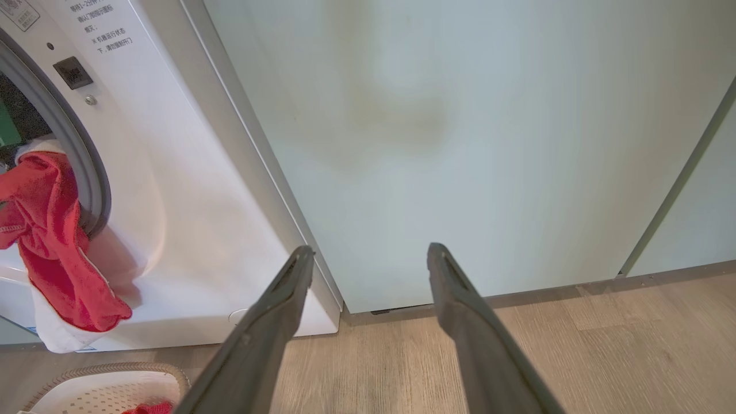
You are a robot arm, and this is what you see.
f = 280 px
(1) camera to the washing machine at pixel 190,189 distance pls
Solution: Maybe 271 millimetres.
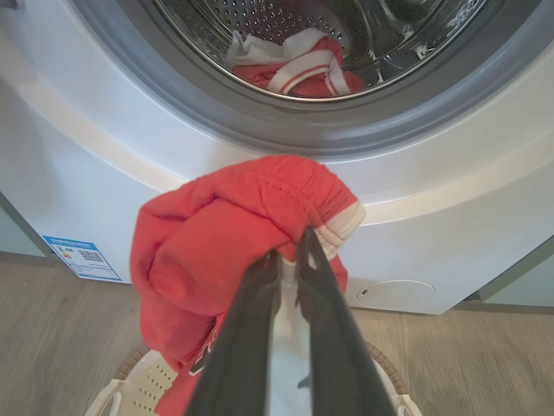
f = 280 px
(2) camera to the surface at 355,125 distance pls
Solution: Maybe 234 millimetres.
